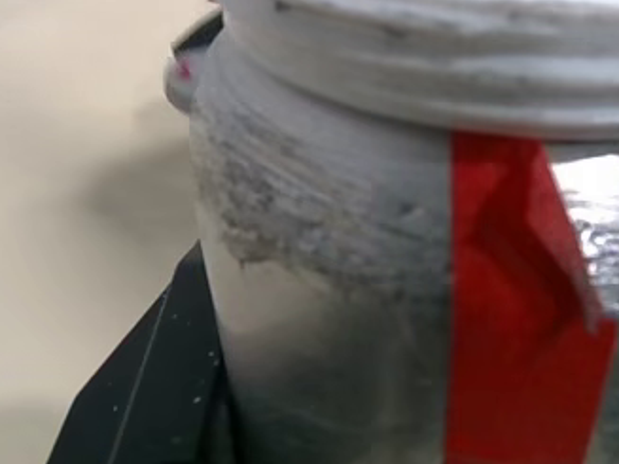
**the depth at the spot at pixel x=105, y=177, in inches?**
12.7

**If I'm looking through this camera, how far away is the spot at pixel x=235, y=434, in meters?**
0.067

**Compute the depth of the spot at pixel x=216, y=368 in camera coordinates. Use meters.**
0.066

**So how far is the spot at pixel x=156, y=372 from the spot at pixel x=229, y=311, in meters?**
0.011

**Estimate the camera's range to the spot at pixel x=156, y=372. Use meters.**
0.066

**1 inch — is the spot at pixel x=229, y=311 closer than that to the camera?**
no

